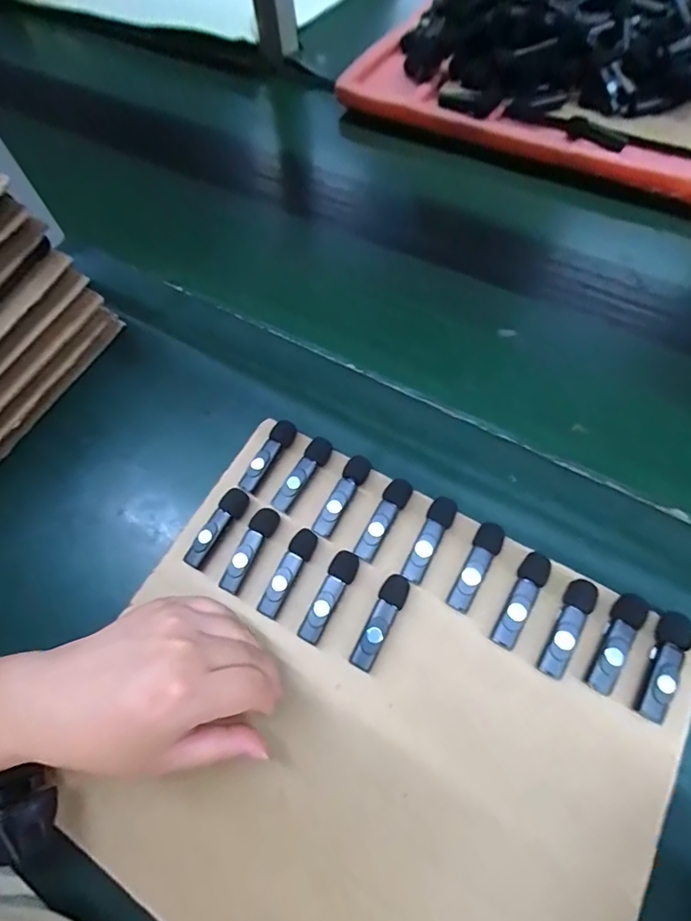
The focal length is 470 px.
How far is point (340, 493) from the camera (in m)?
0.343
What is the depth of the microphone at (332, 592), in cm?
32.3
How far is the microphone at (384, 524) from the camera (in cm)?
33.9
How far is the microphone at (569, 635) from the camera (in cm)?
30.0
